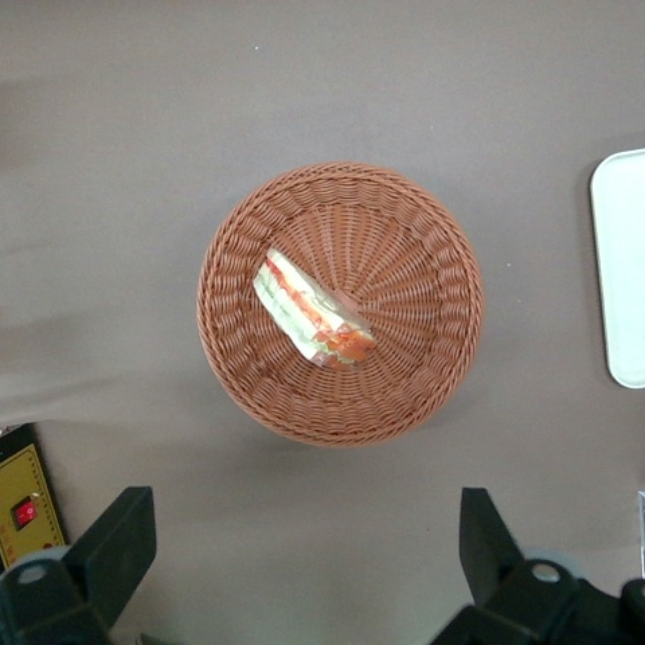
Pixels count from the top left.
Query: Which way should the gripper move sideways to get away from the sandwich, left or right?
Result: right
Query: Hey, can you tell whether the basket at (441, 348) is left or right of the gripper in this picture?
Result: right
